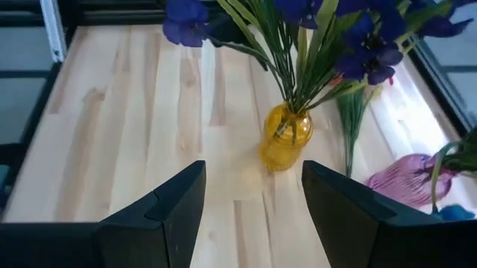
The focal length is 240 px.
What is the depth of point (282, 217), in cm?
34.6
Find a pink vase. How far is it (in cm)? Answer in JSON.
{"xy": [401, 182], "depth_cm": 29.5}
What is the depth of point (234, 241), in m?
0.327
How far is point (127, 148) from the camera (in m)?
0.391
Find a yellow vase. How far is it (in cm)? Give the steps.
Pixel: (288, 126)
Edges: (264, 131), (303, 146)
Size in the image = sqrt((303 - 264)^2 + (146 - 131)^2) = 42 px
Actual size ≈ 5.4 cm
Depth = focal length * actual size / size in the image = 240 * 5.4 / 42 = 30.9 cm
